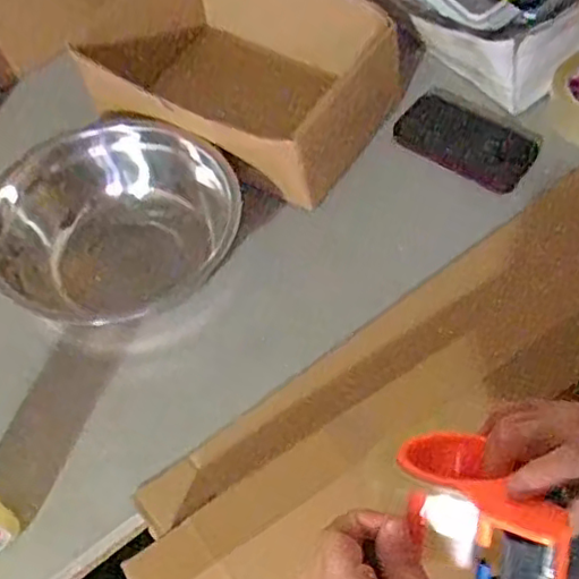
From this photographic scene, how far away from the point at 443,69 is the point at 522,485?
674 mm

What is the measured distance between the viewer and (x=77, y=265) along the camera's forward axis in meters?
0.775

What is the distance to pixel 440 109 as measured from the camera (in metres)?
0.854

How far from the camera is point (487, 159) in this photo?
0.831 m

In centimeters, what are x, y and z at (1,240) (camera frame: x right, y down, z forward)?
(-26.0, -3.6, 73.2)

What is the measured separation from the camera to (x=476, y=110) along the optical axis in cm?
85.9

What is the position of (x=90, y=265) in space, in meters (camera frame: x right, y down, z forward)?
(-0.197, -0.016, 0.783)

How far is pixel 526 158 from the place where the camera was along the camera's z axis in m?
0.805

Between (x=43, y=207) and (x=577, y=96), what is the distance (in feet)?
1.971

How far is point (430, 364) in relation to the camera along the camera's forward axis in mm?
627

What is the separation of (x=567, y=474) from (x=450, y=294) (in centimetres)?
37.3

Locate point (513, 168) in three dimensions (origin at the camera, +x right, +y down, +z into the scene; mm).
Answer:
(263, -137, 810)

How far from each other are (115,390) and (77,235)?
0.543 feet

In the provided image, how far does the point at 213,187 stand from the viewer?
803 mm

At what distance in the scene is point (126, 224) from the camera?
2.678ft

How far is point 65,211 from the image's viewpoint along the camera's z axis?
0.802 m

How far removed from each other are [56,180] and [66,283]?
108 millimetres
